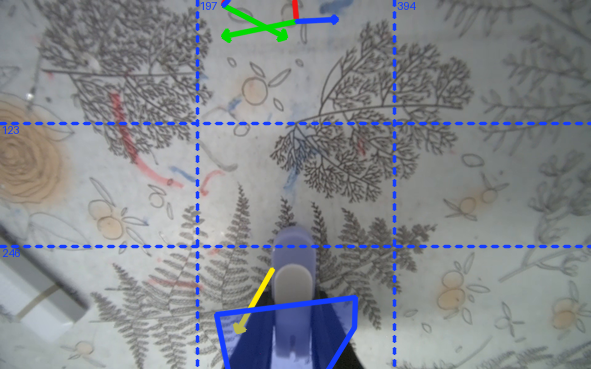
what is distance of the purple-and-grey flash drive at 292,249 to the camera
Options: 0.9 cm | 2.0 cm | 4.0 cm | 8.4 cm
8.4 cm
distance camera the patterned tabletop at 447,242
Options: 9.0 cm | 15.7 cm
9.0 cm
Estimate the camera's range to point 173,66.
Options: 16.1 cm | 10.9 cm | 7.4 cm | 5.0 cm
7.4 cm
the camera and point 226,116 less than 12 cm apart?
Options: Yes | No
Yes
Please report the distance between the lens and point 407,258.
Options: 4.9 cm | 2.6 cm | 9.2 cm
9.2 cm
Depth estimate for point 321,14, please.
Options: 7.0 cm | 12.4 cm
7.0 cm
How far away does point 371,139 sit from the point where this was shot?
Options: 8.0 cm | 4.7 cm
8.0 cm
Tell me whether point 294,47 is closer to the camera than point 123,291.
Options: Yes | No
Yes
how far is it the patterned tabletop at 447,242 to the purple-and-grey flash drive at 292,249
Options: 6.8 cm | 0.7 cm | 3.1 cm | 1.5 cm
6.8 cm
